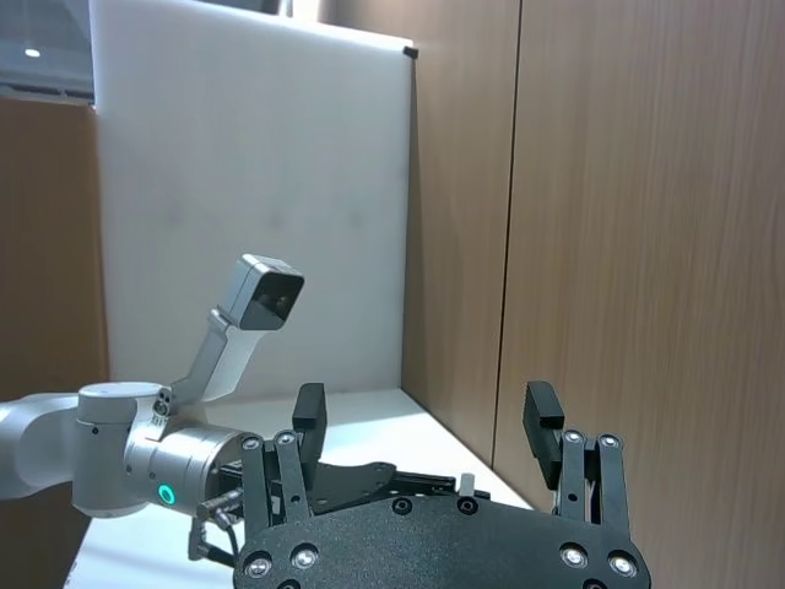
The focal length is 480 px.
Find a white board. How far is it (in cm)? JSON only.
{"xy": [254, 129], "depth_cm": 82.0}
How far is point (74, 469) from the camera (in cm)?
33.7
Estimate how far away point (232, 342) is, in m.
0.300
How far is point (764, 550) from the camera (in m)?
0.344
